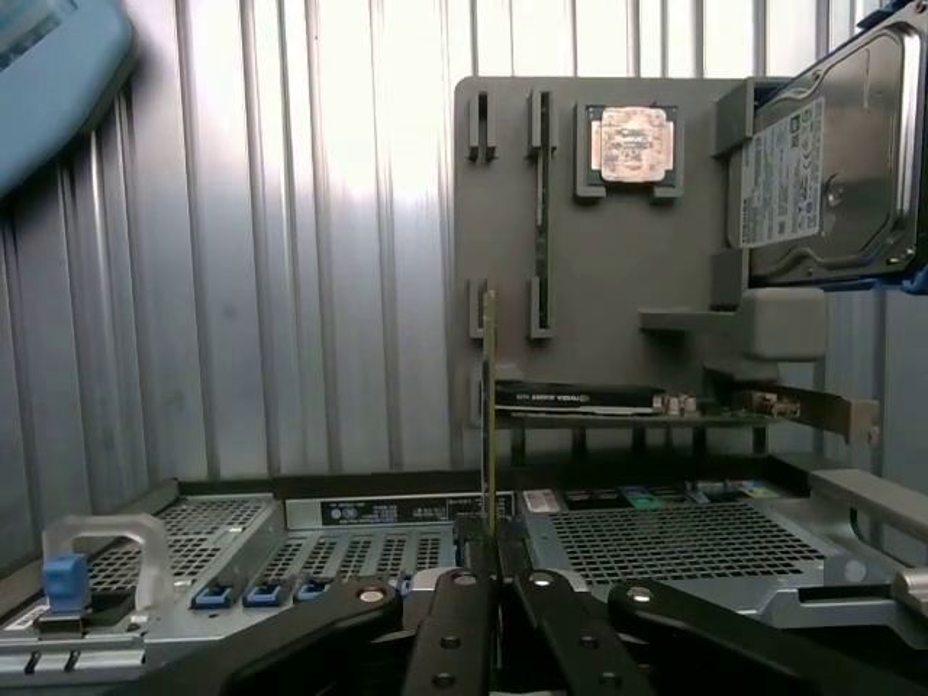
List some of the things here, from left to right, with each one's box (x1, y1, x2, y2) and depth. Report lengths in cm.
blue plastic device: [0, 0, 135, 199]; 31.6 cm
blue plastic device: [42, 554, 91, 615]; 20.6 cm
blue plastic device: [191, 586, 233, 609]; 22.4 cm
blue plastic device: [242, 584, 283, 608]; 22.6 cm
gray plastic holder board: [452, 78, 740, 434]; 35.2 cm
computer processor chip: [599, 107, 674, 183]; 33.5 cm
silver hard drive: [728, 3, 928, 284]; 25.3 cm

